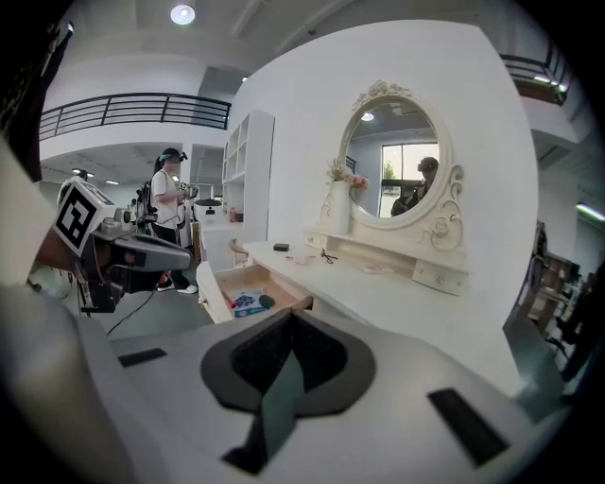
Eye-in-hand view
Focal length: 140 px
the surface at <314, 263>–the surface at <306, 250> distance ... 16.1 centimeters.
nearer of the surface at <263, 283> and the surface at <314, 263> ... The surface at <314, 263>.
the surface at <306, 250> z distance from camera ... 67.5 centimeters.
